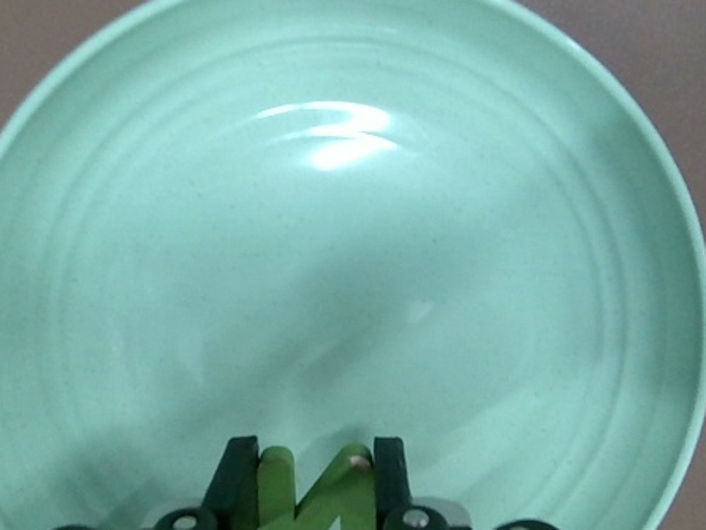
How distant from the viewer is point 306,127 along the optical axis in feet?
0.551

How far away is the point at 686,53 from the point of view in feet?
0.572

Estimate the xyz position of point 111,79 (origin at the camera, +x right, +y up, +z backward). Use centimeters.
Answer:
(-6.0, 4.6, -15.1)

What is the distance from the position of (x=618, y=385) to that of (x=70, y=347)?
15.7 centimetres

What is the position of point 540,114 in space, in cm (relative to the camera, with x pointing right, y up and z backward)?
(5.1, 4.1, -16.4)

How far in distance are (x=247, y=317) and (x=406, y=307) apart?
0.046 m

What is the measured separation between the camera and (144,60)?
151 millimetres

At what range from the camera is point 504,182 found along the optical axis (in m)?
0.172

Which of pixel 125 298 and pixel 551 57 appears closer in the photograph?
pixel 551 57

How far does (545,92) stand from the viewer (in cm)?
15.9

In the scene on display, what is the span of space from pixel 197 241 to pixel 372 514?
0.086m

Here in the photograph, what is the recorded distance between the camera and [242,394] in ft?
0.588

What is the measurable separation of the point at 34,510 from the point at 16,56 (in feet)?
0.403

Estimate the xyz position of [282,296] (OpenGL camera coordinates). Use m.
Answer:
(-0.020, -0.009, -0.176)

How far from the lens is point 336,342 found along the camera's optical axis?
0.178m

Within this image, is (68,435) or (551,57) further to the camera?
(68,435)

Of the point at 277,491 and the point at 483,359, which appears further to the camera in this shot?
the point at 483,359

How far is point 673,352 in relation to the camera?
167 mm

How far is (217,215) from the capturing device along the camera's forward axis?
171 millimetres

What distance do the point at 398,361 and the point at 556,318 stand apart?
0.158ft

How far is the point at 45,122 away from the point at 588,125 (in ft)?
0.450
